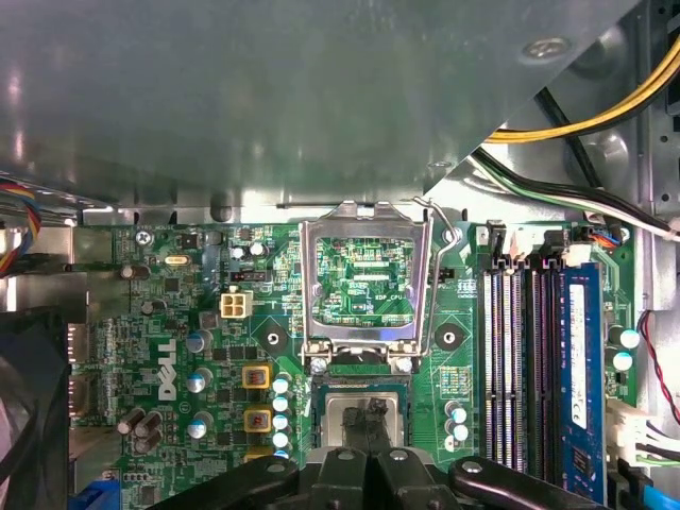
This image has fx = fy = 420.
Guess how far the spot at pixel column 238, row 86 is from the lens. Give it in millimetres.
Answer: 64 mm
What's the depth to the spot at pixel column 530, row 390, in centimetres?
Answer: 17.4 cm
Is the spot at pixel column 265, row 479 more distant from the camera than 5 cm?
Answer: Yes
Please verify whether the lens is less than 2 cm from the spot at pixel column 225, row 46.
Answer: No
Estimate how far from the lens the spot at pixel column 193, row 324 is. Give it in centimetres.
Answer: 18.2 cm
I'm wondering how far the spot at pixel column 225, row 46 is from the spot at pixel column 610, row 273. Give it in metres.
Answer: 0.185 m
